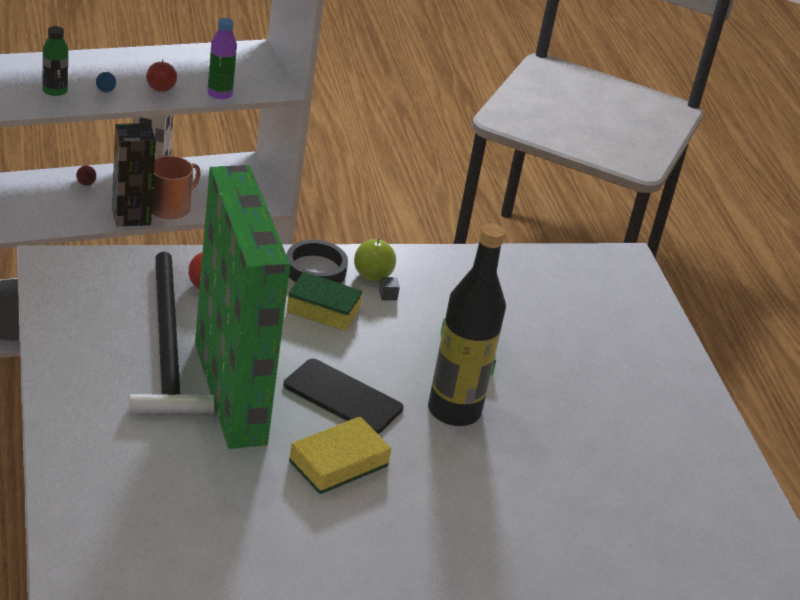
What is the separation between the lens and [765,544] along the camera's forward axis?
208.0cm

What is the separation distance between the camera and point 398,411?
7.140ft

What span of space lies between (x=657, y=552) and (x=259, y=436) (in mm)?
534

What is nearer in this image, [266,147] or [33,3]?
[266,147]

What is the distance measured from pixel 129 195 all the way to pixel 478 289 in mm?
1354

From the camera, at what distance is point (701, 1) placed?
3.555m

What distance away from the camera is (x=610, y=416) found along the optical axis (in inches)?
88.36

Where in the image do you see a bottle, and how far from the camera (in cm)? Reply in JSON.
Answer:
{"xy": [470, 337], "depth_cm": 208.9}

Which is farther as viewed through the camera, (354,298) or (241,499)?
(354,298)

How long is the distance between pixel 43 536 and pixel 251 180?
51.7cm

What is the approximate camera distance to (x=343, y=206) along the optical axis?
3.985 metres

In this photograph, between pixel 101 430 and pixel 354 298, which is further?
pixel 354 298

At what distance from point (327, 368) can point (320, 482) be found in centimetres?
24.3

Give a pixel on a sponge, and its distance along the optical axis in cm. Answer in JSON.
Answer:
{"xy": [339, 455], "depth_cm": 205.3}

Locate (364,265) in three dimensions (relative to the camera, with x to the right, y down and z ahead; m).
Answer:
(-0.053, -0.052, 2.387)

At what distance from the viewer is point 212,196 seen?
2.062 m

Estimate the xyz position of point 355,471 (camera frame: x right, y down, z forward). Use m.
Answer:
(-0.057, 0.221, 2.055)

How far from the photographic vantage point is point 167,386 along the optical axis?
2125mm

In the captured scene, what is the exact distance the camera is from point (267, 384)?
2.030 m
